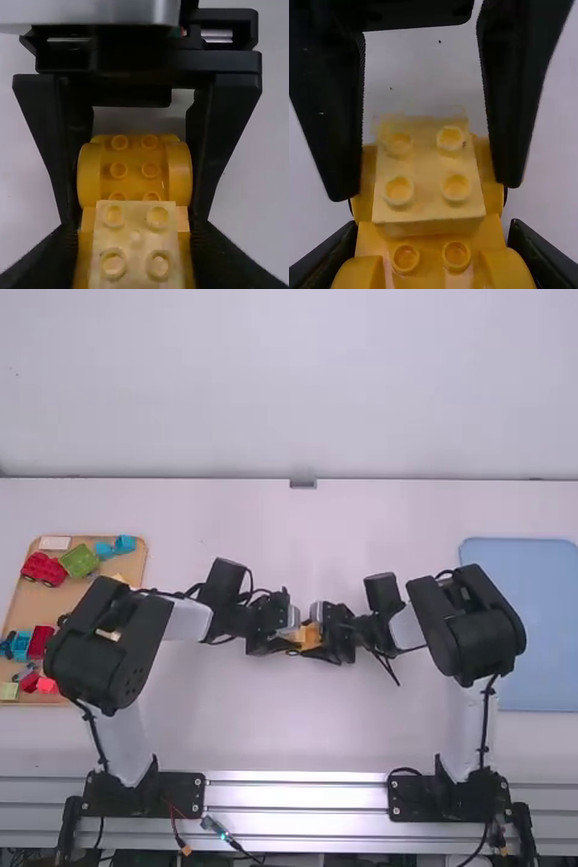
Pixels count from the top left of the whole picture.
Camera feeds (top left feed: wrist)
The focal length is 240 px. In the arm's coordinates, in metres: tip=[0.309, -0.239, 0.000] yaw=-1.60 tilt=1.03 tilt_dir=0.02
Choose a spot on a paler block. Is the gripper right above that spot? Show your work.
Paler block: pixel (135, 243)
Spot straight below the gripper: (135, 231)
Error right in the image ≈ 0.000 m
Error up in the image ≈ -0.005 m
Image right, in the arm's axes = (cos(yaw), sin(yaw)) = (cos(-1.60), sin(-1.60)) = (-0.029, -1.000)
Image up, in the arm's axes = (-sin(yaw), cos(yaw)) = (1.000, -0.029)
Move = error right · image right + error up · image up = 0.000 · (-0.029, -1.000) + (-0.005) · (1.000, -0.029) = (-0.005, 0.000) m
Target = tip + move = (0.309, -0.239) + (-0.005, 0.000) = (0.304, -0.239) m
Length of the move = √((-0.005)² + 0.000²) = 0.005 m
Lined up (within 0.02 m)? 0.005 < 0.02, so yes
